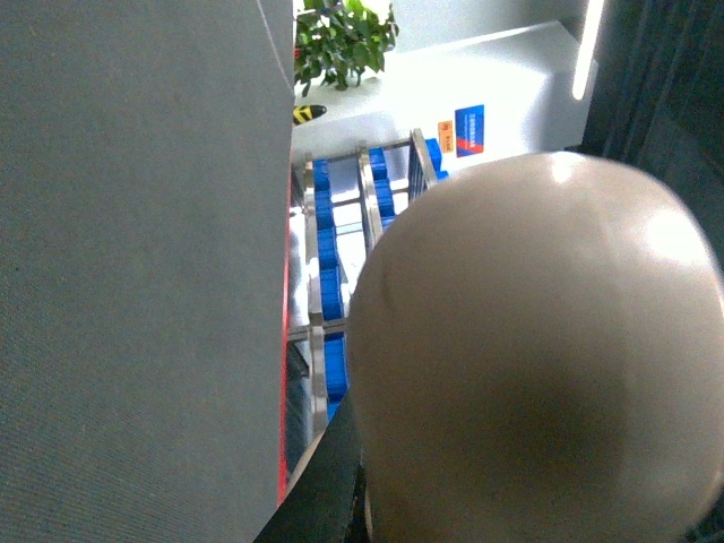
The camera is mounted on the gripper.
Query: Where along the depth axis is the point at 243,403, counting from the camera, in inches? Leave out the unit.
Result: 20.6
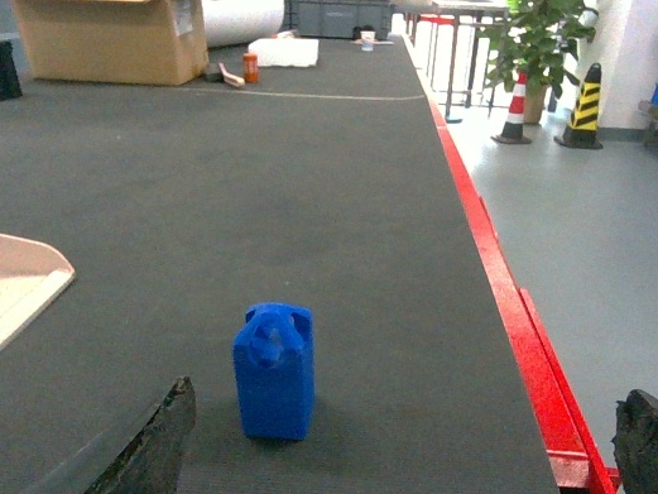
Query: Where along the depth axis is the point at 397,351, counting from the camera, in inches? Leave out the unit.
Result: 17.0
